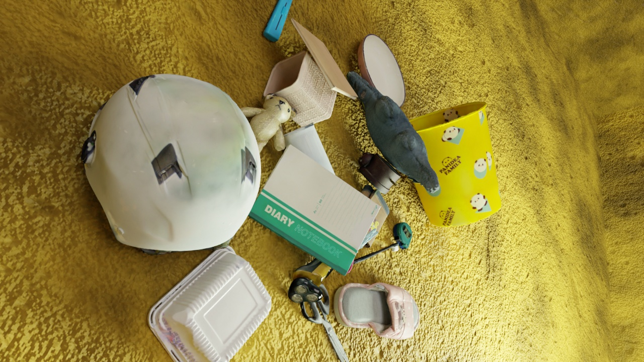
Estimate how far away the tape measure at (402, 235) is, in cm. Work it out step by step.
Edge pixels: (402, 222), (402, 249)
Real span ≈ 6.4 cm
Span in pixels = 249 - 222 = 27 px
Focal length ≈ 460 px
Distance from the camera = focal length * real span / span in pixels = 460 * 6.4 / 27 = 109.0 cm
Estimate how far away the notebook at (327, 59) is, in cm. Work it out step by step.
Edge pixels: (292, 18), (356, 98)
Real span ≈ 20.5 cm
Span in pixels = sqrt((356 - 292)^2 + (98 - 18)^2) = 102 px
Distance from the camera = focal length * real span / span in pixels = 460 * 20.5 / 102 = 92.5 cm
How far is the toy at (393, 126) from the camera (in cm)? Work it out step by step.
Edge pixels: (349, 71), (435, 195)
Real span ≈ 32.8 cm
Span in pixels = sqrt((435 - 349)^2 + (195 - 71)^2) = 151 px
Distance from the camera = focal length * real span / span in pixels = 460 * 32.8 / 151 = 99.9 cm
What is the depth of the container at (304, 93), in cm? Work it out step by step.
Edge pixels: (278, 62), (321, 121)
Real span ≈ 14.0 cm
Span in pixels = sqrt((321 - 278)^2 + (121 - 62)^2) = 73 px
Distance from the camera = focal length * real span / span in pixels = 460 * 14.0 / 73 = 88.2 cm
